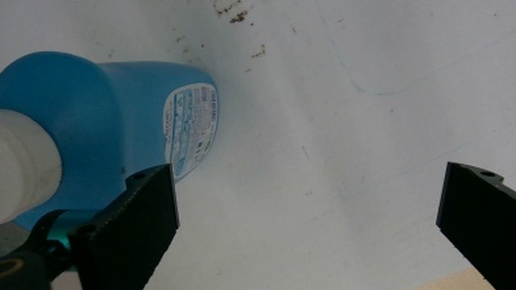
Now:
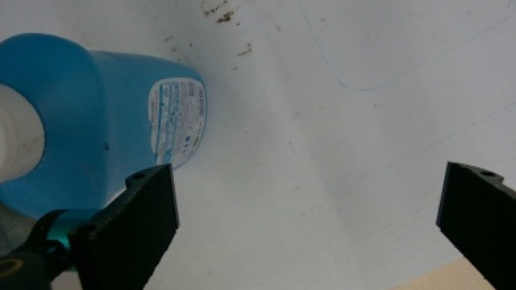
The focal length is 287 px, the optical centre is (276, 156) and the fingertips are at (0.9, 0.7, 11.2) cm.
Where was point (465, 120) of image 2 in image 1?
[484, 127]
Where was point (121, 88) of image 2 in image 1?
[137, 105]
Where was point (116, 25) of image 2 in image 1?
[126, 25]
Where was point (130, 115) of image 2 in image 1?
[146, 131]
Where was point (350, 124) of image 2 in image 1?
[366, 129]
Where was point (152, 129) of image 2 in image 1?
[166, 142]
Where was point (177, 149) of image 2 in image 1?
[189, 156]
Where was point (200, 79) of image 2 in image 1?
[213, 82]
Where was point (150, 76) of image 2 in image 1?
[164, 86]
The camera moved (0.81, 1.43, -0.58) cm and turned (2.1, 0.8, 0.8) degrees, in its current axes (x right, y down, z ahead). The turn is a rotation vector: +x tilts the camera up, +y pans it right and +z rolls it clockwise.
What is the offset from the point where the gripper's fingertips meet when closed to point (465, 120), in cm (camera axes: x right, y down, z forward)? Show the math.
Same point in image 1: (484, 127)
Lens distortion: small
Without the rotation = (484, 127) rotated by (-2.1, -0.8, -0.8) degrees = (477, 135)
Parallax in y = 135 - 120 = 15 px
Pixels from centre = 135 - 156 = -21 px
Depth = (focal length * move down - pixels from centre * move ahead) / parallax = (287 * 1.43 - (-21) * (-0.58)) / 15 = (410.41 - 12.18) / 15 = 398.23 / 15 = 26.5 cm
Right of the camera ≈ 17.6 cm
Down from the camera ≈ -3.3 cm
From the fingertips = (right, down, depth) - fingertips = (17.6, -3.3, 26.5) - (0.9, 0.7, 11.2) = (16.7, -4.0, 15.3) cm
Would the fingertips close on that exact spot? no
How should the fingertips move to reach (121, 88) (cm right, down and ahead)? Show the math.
Same point in image 1: (137, 105)
Lens distortion: small
Without the rotation = (137, 105) rotated by (-2.1, -0.8, -0.8) degrees = (132, 117)
Parallax in y = 117 - 88 = 29 px
Pixels from centre = 117 - 156 = -39 px
Depth = (focal length * move down - pixels from centre * move ahead) / parallax = (287 * 1.43 - (-39) * (-0.58)) / 29 = (410.41 - 22.62) / 29 = 387.79 / 29 = 13.4 cm
Right of the camera = (x - centre x) * depth / focal length = (121 - 276) * 13.4 / 287 = -7.2 cm
Down from the camera = (y - centre y) * depth / focal length = (88 - 156) * 13.4 / 287 = -3.2 cm
From the fingertips = (right, down, depth) - fingertips = (-7.2, -3.2, 13.4) - (0.9, 0.7, 11.2) = (-8.1, -3.9, 2.2) cm
Would the fingertips close on that exact spot? no
